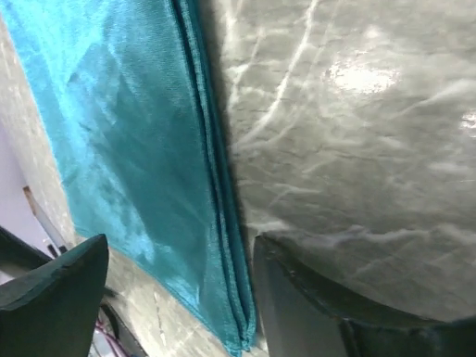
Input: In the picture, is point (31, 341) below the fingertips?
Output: Yes.
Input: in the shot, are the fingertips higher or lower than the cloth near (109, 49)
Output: Lower.
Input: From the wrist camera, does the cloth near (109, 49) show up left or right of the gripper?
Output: Left.
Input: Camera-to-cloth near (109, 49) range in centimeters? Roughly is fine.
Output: 18 centimeters.
